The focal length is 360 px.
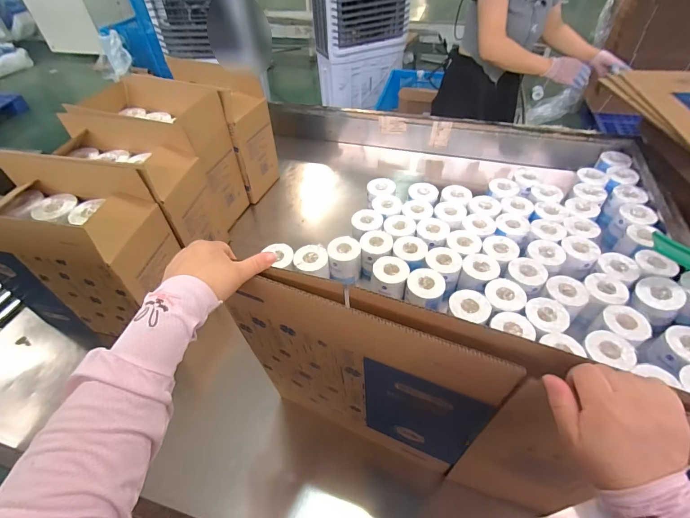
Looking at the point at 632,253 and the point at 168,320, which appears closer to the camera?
the point at 168,320

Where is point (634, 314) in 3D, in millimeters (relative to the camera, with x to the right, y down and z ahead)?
(688, 132, 850)

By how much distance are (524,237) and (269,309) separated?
88.6 cm

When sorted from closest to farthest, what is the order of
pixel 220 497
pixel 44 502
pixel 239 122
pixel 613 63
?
pixel 44 502, pixel 220 497, pixel 239 122, pixel 613 63

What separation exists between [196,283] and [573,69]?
55.53 inches

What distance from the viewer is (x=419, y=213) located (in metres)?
1.149

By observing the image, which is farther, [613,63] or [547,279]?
[613,63]

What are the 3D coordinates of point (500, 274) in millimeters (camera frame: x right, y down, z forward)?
(429, 43, 988)

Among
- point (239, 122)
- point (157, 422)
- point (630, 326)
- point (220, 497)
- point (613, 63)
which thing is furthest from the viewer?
point (613, 63)

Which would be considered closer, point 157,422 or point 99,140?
point 157,422

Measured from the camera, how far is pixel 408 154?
1638 mm

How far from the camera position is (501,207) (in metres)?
1.151

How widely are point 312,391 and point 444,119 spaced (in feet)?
4.127

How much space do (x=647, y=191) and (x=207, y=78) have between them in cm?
160.5

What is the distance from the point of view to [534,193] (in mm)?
1222

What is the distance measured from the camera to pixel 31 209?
0.863 metres

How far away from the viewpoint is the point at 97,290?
822 mm

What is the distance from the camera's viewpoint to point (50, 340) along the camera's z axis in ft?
3.361

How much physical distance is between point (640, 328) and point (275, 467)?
2.918 ft

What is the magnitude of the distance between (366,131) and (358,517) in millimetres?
1421

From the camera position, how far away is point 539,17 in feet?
4.112

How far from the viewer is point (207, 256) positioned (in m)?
0.397

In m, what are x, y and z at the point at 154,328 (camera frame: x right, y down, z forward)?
(-0.179, 0.065, 0.335)
